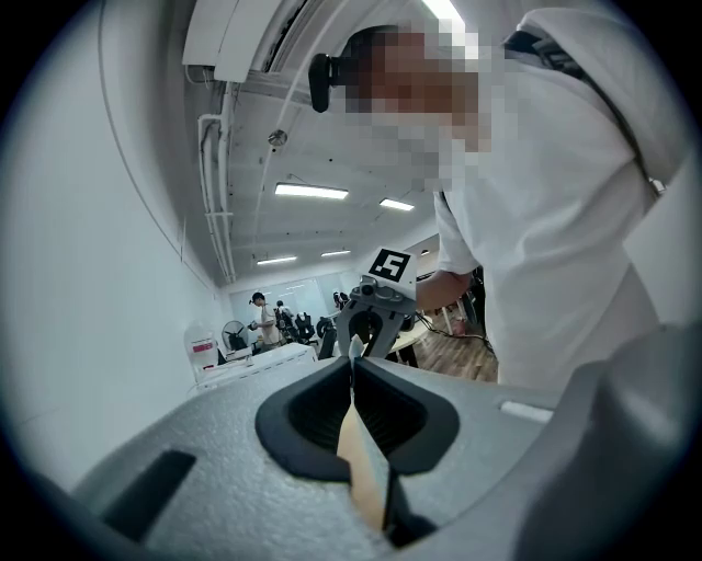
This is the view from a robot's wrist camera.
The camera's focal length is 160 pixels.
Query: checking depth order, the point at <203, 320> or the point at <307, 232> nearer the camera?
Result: the point at <203, 320>
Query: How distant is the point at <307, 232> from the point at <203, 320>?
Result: 408 cm
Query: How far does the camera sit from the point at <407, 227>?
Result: 540 cm
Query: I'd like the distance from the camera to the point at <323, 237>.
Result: 608 cm
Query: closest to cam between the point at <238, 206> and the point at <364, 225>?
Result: the point at <238, 206>
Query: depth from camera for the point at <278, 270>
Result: 528 cm
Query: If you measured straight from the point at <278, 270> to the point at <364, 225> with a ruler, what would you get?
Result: 349 cm
